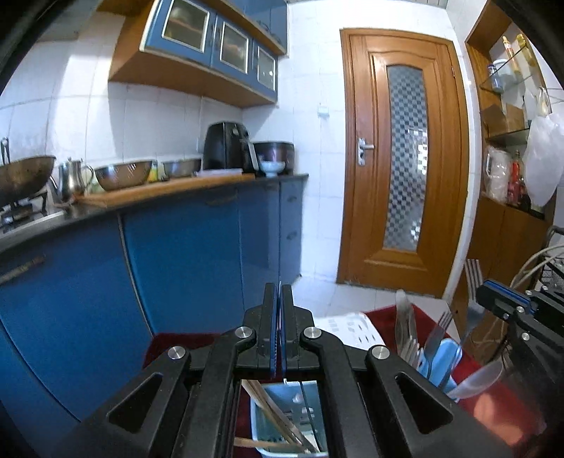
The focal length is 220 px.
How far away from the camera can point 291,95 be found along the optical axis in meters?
1.324

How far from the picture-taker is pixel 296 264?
160.1 centimetres

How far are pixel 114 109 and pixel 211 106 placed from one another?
69.2 centimetres

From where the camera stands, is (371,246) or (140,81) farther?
(371,246)

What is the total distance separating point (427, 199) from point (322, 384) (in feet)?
4.842

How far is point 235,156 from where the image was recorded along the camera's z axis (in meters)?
1.021

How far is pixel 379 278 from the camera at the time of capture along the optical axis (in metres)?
1.441

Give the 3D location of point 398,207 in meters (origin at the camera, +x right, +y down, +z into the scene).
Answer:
(0.772, -0.183, 1.277)

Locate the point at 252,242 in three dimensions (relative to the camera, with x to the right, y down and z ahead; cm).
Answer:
(-12.7, 3.1, 95.3)

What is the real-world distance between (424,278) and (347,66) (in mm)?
1585

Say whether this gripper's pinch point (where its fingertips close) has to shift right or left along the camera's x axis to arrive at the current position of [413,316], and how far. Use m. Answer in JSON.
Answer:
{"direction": "right", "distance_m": 0.104}

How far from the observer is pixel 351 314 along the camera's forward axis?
288 millimetres

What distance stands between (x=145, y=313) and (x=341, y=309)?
3.770ft

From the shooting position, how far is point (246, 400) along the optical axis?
0.752ft

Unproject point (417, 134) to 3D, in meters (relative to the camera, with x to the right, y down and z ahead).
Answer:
(0.877, -0.647, 1.081)

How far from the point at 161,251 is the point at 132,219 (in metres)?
0.127

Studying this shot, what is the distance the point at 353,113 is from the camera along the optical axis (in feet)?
3.958

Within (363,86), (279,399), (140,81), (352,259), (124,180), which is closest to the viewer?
(279,399)

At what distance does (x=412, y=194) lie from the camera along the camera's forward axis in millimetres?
1212

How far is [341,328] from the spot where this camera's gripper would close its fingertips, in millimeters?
181

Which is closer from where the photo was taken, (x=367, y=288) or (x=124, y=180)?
(x=124, y=180)

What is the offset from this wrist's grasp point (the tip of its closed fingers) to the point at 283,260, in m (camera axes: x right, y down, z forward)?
(0.016, 0.124, 1.204)

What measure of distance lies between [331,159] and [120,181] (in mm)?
1244

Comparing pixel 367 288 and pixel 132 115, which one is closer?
pixel 132 115

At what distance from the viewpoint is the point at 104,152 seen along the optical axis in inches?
25.43

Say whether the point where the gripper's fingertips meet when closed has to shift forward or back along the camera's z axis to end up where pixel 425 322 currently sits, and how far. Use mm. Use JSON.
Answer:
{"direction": "forward", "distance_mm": 228}

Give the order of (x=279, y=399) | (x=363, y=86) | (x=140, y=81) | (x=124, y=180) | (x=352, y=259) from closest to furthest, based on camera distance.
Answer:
(x=279, y=399), (x=124, y=180), (x=140, y=81), (x=363, y=86), (x=352, y=259)
